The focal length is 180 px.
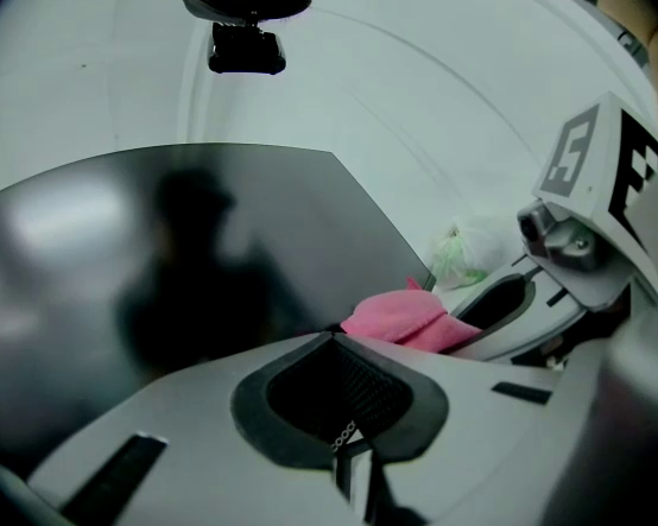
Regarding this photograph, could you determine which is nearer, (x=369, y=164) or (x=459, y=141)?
(x=459, y=141)

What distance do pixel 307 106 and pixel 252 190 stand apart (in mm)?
965

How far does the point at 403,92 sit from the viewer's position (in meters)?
0.476

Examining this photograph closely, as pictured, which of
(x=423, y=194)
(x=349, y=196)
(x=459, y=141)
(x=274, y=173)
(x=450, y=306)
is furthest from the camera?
(x=423, y=194)

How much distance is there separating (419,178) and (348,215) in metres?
0.513

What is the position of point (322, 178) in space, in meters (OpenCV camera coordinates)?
(-0.011, -0.142, 0.282)

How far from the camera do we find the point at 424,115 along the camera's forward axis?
1.567ft

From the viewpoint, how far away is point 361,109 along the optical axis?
60.9 centimetres

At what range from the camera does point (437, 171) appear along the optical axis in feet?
1.771

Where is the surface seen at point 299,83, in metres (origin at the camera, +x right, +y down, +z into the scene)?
(-0.162, -1.009, 0.728)

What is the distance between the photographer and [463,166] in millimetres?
475

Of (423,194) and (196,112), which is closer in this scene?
(423,194)

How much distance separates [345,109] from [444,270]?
31.01 inches

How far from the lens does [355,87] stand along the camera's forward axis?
573mm

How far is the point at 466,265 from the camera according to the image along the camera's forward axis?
0.382 m

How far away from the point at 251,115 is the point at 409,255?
1611mm

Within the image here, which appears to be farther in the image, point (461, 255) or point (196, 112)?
point (196, 112)

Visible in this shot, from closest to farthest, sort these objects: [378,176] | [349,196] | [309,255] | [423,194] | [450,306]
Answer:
1. [309,255]
2. [349,196]
3. [450,306]
4. [423,194]
5. [378,176]

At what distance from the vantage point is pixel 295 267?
0.173 metres

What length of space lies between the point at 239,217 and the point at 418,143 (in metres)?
0.686

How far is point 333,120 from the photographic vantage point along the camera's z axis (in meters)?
0.717

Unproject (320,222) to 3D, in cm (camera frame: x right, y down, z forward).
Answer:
(-1.1, -5.1, 22.4)

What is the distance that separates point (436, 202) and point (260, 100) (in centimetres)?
138.7
